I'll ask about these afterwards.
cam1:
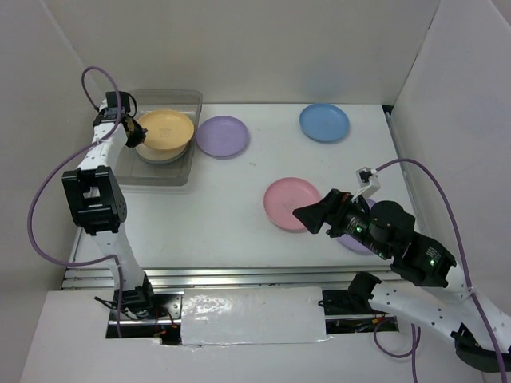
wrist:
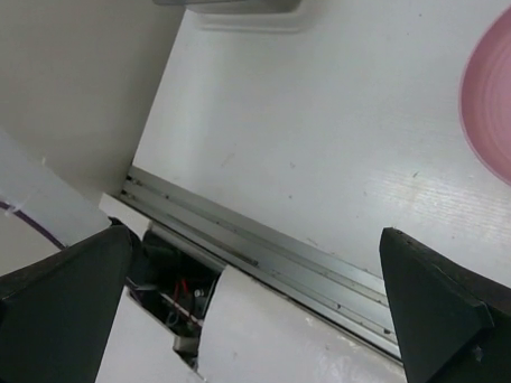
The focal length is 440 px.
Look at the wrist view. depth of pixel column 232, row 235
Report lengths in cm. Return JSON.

{"value_cm": 59.8}

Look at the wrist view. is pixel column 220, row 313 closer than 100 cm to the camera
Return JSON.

{"value": true}

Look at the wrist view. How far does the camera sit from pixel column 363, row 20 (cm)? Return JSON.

{"value_cm": 51.3}

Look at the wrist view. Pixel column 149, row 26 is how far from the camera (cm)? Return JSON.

{"value_cm": 83.7}

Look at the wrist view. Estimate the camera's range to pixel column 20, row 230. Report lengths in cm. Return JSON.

{"value_cm": 78.1}

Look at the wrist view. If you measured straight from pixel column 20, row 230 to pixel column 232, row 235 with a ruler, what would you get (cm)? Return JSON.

{"value_cm": 42.2}

